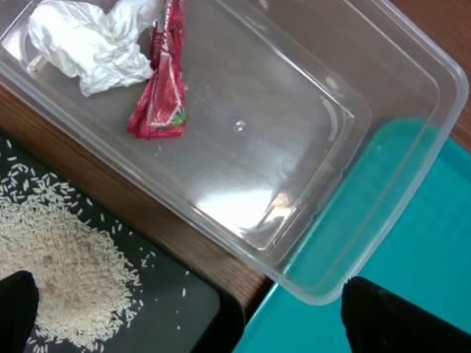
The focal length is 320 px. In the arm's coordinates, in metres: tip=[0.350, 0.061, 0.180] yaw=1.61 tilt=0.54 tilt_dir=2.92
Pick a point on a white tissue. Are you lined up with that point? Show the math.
White tissue: at (84, 38)
Spot straight below the gripper: (157, 229)
Offset right in the image: about -0.056 m
Offset up in the image: about 0.137 m
Image right, in the arm's axes = (cos(yaw), sin(yaw)) = (cos(1.61), sin(1.61)) = (-0.039, 0.999)
Image up, in the arm's axes = (-sin(yaw), cos(yaw)) = (-0.999, -0.039)
Move = offset right * image right + offset up * image up = -0.056 * (-0.039, 0.999) + 0.137 * (-0.999, -0.039) = (-0.135, -0.061) m
Goal = tip + move = (0.350, 0.061) + (-0.135, -0.061) = (0.215, 0.000) m
Length of the move = sqrt((-0.135)^2 + (-0.061)^2) = 0.148 m
Lined up (within 0.02 m)? 0.148 >= 0.02, so no
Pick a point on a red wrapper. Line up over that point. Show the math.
Red wrapper: at (158, 116)
Spot straight below the gripper: (157, 229)
Offset right in the image: about -0.002 m
Offset up in the image: about 0.092 m
Image right, in the arm's axes = (cos(yaw), sin(yaw)) = (cos(1.61), sin(1.61)) = (-0.039, 0.999)
Image up, in the arm's axes = (-sin(yaw), cos(yaw)) = (-0.999, -0.039)
Move = offset right * image right + offset up * image up = -0.002 * (-0.039, 0.999) + 0.092 * (-0.999, -0.039) = (-0.092, -0.006) m
Goal = tip + move = (0.350, 0.061) + (-0.092, -0.006) = (0.258, 0.055) m
Length of the move = sqrt((-0.092)^2 + (-0.006)^2) = 0.092 m
Lined up already (within 0.02 m)? 0.092 >= 0.02, so no
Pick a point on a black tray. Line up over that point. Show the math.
Black tray: at (215, 322)
Spot straight below the gripper: (157, 229)
Offset right in the image: about 0.052 m
Offset up in the image: about -0.081 m
Image right, in the arm's axes = (cos(yaw), sin(yaw)) = (cos(1.61), sin(1.61)) = (-0.039, 0.999)
Image up, in the arm's axes = (-sin(yaw), cos(yaw)) = (-0.999, -0.039)
Move = offset right * image right + offset up * image up = 0.052 * (-0.039, 0.999) + (-0.081) * (-0.999, -0.039) = (0.079, 0.055) m
Goal = tip + move = (0.350, 0.061) + (0.079, 0.055) = (0.429, 0.116) m
Length of the move = sqrt(0.079^2 + 0.055^2) = 0.096 m
Lined up already (within 0.02 m)? 0.096 >= 0.02, so no
